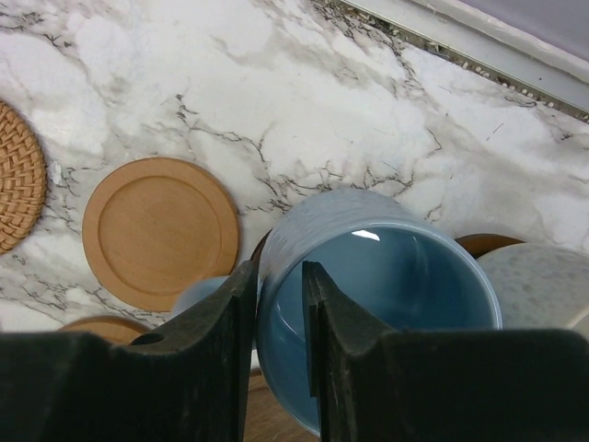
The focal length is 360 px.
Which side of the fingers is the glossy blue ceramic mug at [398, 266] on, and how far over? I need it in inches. 2.5 right
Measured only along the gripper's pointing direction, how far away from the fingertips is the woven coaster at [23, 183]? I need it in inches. 2.6
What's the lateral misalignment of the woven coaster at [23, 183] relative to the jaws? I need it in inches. 5.7 left
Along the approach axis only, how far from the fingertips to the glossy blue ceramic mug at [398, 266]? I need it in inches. 1.1
